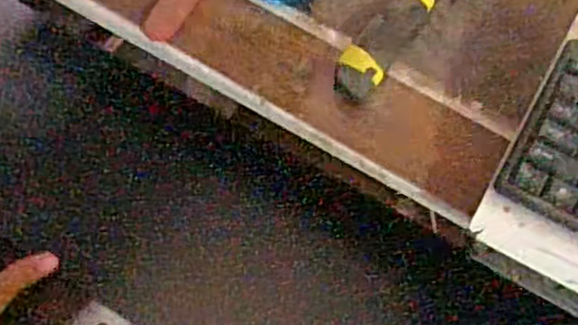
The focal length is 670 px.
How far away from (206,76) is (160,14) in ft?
0.228

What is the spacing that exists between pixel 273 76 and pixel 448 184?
0.171m

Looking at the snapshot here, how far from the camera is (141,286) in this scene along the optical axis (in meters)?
0.594

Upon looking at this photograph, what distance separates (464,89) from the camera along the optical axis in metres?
0.567

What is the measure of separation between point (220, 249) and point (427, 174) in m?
0.205

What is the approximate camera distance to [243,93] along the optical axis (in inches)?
21.80

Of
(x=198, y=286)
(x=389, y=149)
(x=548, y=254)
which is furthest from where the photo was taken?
(x=198, y=286)

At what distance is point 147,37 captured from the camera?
56.3 centimetres

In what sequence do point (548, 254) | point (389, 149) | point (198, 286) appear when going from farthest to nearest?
point (198, 286)
point (389, 149)
point (548, 254)

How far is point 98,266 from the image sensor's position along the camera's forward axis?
59.0cm

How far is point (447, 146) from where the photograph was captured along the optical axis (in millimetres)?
540

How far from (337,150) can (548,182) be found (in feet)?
0.541

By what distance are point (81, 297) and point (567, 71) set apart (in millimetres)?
435

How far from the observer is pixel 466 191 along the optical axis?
520 mm

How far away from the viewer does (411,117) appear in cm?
54.7

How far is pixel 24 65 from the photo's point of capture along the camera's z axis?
0.645 metres

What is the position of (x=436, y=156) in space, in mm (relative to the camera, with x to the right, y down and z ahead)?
(120, -5, 535)

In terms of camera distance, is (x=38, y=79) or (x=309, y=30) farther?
(x=38, y=79)

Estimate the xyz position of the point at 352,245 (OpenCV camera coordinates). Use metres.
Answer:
(0.057, 0.074, 0.595)

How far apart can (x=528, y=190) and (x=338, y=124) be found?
15.9 cm

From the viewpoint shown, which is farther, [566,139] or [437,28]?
[437,28]

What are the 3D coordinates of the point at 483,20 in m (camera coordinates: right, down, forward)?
(0.171, -0.126, 0.583)
